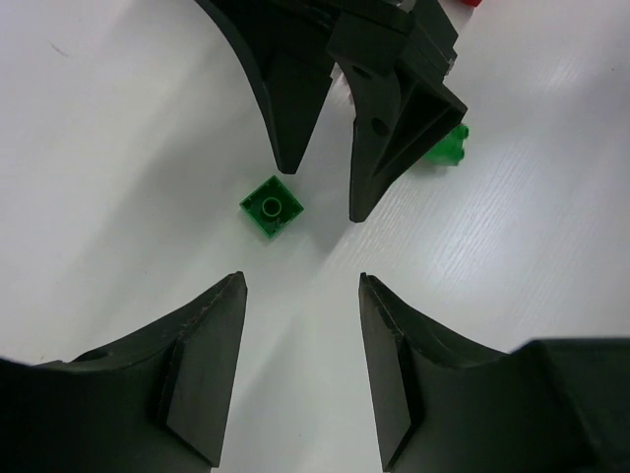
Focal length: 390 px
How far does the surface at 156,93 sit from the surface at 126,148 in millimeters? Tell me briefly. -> The Euclidean distance from the surface at 126,148 to the surface at 156,93 measures 46 mm.
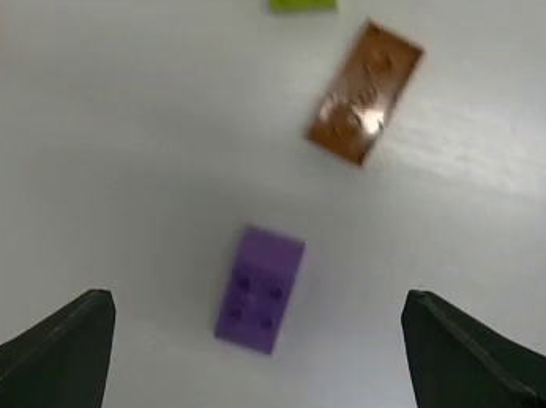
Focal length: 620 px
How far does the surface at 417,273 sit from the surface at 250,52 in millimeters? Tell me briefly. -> The Euclidean distance from the surface at 250,52 to the surface at 417,273 measures 140 mm.
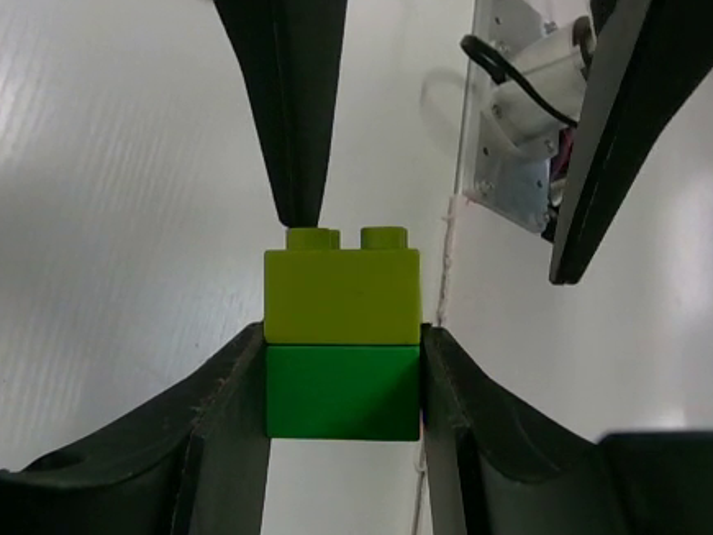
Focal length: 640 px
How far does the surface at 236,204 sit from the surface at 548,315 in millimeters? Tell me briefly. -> The Euclidean distance from the surface at 548,315 to the surface at 236,204 measures 250 mm.
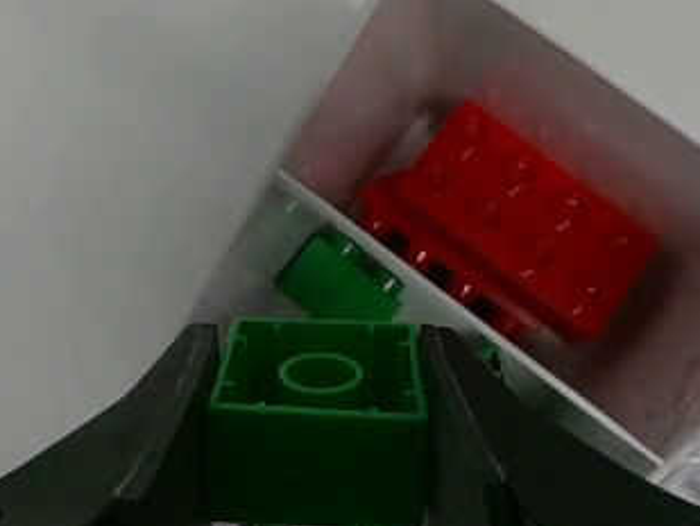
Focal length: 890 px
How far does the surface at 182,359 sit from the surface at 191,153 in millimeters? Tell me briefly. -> The Euclidean distance from the surface at 191,153 to the surface at 182,359 measures 182 mm.
